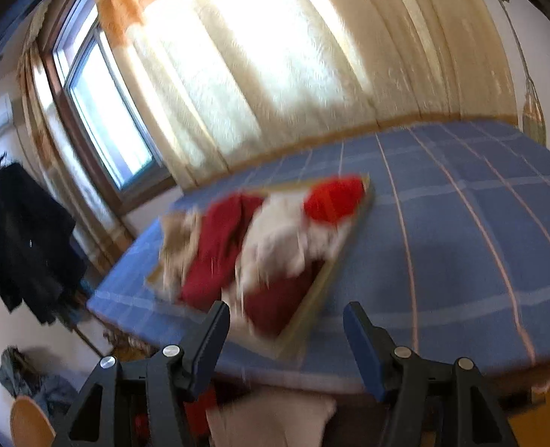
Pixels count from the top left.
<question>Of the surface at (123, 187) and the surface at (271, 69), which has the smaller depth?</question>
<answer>The surface at (271, 69) is in front.</answer>
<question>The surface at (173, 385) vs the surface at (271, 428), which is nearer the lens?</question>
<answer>The surface at (173, 385) is nearer the lens.</answer>
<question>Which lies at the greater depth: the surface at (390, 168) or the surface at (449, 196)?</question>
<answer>My answer is the surface at (390, 168).</answer>
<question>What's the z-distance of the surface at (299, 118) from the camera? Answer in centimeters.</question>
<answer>About 57.4 centimeters from the camera.</answer>
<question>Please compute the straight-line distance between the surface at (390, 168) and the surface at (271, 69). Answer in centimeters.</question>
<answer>Just about 39.3 centimeters.</answer>
